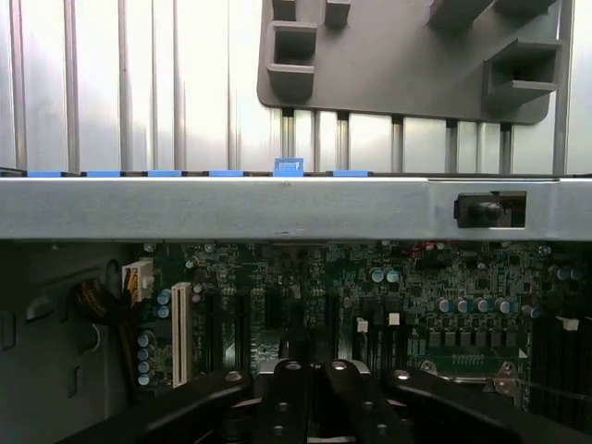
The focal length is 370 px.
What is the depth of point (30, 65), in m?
0.259
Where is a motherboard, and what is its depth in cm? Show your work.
Pixel: (445, 309)
Endpoints: (140, 314), (532, 324)
Size in the image = sqrt((532 - 140)^2 + (324 - 314)^2) = 392 px
Actual size ≈ 27.1 cm
Depth = focal length * actual size / size in the image = 370 * 27.1 / 392 = 25.6 cm
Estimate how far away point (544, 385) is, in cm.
25.0
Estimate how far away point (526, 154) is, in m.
0.264
